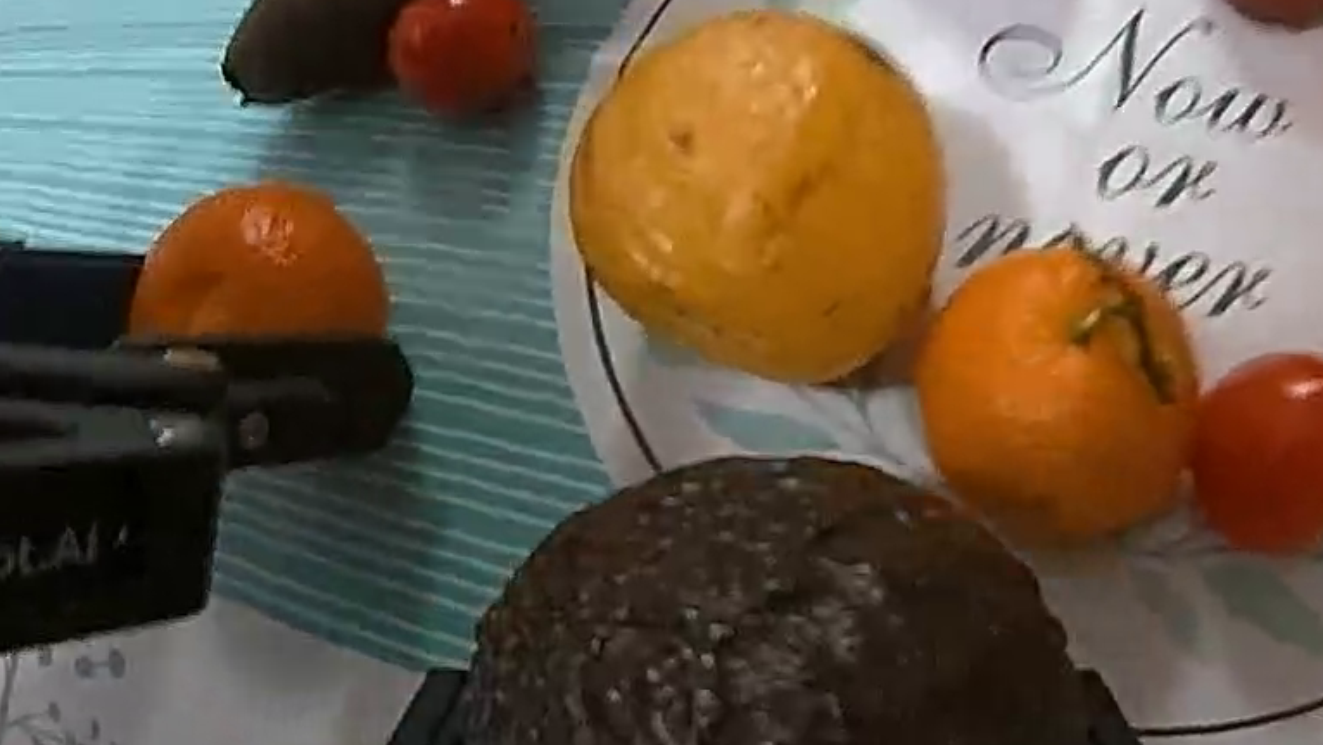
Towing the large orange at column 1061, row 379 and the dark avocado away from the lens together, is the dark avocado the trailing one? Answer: yes
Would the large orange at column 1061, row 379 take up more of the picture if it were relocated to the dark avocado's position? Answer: yes
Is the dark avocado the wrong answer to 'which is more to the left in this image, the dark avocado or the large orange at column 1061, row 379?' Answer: no
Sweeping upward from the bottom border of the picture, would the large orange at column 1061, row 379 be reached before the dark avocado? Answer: no
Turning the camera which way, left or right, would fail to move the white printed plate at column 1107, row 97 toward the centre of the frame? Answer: left
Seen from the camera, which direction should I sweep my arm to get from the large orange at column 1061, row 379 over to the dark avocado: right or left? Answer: left
